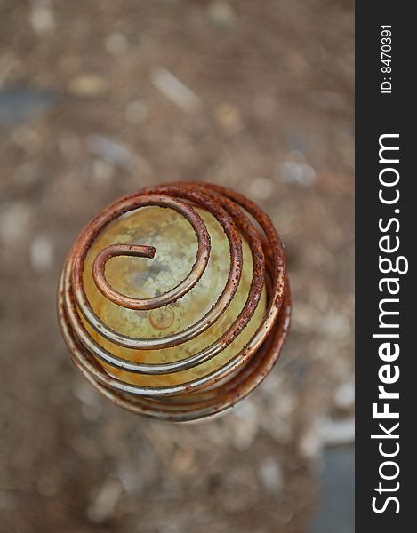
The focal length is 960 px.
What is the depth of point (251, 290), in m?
0.272
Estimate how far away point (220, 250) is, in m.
0.278
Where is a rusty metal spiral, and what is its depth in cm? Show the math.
Position in the image: (228, 372)
Edge pixels: (108, 397), (259, 209)
Apparent size = √((259 - 108)² + (397 - 209)²) = 241 px
Actual size ≈ 7.0 cm
Depth = focal length · actual size / apparent size = 960 · 7.0 / 241 = 27.9 cm
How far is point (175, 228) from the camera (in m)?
0.278
